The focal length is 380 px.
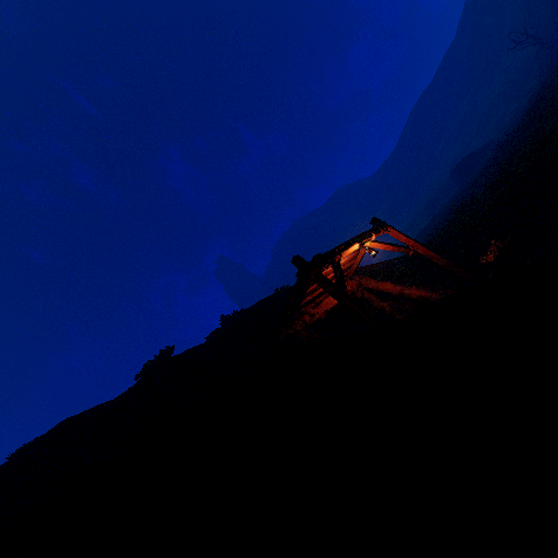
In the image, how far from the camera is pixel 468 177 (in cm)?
4905

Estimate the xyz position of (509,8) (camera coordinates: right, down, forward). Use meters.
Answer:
(39.50, -45.85, 63.14)

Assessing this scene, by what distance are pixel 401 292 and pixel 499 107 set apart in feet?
208

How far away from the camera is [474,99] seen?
260 ft

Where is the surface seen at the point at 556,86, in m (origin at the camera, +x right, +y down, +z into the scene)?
(19.16, -13.22, 25.36)

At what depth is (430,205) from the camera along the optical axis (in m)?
61.9

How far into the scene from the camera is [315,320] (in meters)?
11.4

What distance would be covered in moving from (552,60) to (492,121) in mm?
19310

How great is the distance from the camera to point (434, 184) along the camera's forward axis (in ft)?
246

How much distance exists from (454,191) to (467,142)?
69.6ft

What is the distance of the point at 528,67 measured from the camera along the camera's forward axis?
181ft

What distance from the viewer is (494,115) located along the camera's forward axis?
60.8 m

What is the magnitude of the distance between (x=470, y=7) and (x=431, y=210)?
51.9 m

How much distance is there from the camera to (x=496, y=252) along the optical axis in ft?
35.7

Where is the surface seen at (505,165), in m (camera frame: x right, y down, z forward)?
(12.30, -6.08, 19.87)

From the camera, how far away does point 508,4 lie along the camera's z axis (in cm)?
6334

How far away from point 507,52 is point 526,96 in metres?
27.2
